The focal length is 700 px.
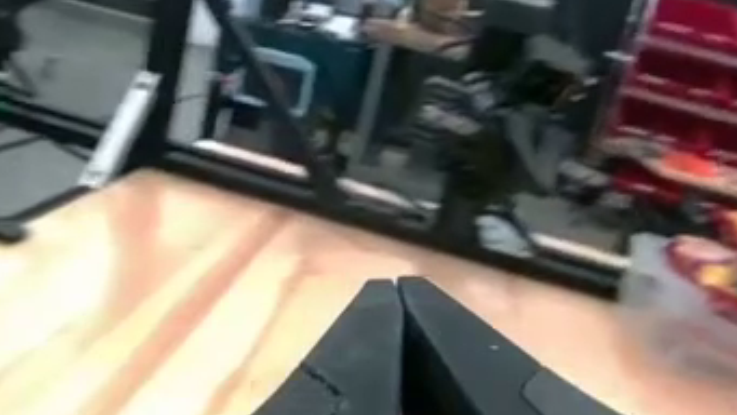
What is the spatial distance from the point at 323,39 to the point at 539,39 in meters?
2.182

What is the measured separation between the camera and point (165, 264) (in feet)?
1.834

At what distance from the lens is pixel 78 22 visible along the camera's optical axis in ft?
16.223

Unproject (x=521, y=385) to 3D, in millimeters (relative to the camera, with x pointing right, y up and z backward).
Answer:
(15, -18, -71)

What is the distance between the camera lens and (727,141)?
150.36 inches

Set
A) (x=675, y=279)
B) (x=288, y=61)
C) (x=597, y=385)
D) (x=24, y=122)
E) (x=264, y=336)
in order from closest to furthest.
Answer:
(x=264, y=336)
(x=597, y=385)
(x=675, y=279)
(x=24, y=122)
(x=288, y=61)

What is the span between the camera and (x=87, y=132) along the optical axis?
78.6 cm

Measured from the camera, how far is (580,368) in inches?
22.84

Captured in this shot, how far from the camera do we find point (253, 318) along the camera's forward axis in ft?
1.684

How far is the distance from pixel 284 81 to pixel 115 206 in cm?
209.8

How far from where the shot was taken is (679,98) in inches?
150.88

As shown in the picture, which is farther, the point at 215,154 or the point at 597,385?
the point at 215,154

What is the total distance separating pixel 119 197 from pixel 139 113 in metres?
0.106

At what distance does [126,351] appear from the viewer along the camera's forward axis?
429 mm

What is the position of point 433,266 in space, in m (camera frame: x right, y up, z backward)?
(0.064, -0.059, -0.715)

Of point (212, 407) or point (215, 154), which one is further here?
point (215, 154)

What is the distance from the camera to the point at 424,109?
0.567 meters

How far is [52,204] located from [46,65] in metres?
4.338

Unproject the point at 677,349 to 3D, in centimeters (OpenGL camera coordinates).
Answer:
(26.3, -12.1, -62.0)

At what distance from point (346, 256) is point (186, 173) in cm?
22.3

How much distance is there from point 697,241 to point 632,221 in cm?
242.1

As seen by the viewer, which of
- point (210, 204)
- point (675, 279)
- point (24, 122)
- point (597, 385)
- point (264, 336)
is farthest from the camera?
point (24, 122)

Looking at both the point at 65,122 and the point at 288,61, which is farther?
the point at 288,61
